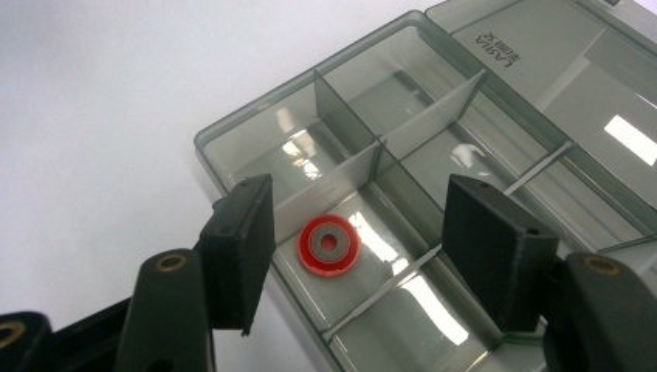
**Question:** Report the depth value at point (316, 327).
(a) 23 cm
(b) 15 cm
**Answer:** b

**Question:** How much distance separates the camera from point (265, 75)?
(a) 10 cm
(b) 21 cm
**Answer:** b

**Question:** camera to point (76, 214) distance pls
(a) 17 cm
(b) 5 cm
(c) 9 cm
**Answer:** a

